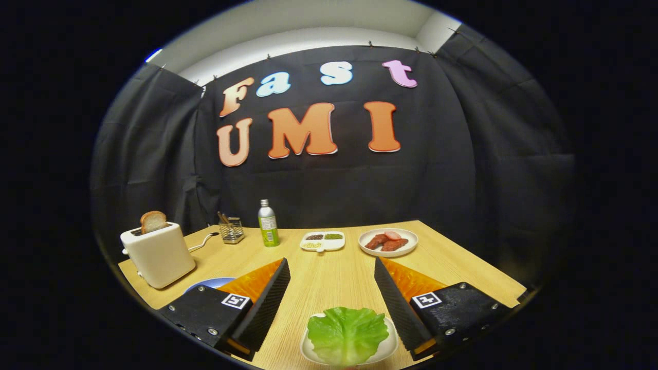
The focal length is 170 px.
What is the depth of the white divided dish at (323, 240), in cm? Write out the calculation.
True span ≈ 16.9 cm
Edge pixels: (300, 242), (345, 241)
Apparent span = √((345 − 300)² + (242 − 241)²) = 45 px
Distance = focal length × true span ÷ apparent span = 170 × 16.9 ÷ 45 = 63.8 cm
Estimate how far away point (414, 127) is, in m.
0.732
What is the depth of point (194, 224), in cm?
87.6
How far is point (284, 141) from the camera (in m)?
0.837
